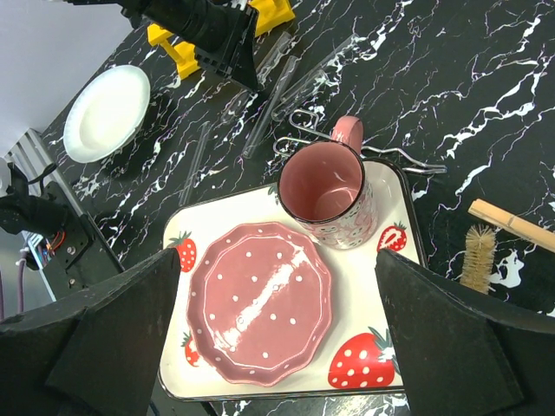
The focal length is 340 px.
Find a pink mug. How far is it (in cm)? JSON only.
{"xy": [324, 188], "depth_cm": 42.5}
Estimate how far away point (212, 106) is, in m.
0.585
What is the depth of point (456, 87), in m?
0.432
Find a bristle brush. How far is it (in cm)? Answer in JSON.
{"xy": [480, 237], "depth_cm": 34.8}
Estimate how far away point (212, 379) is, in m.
0.420
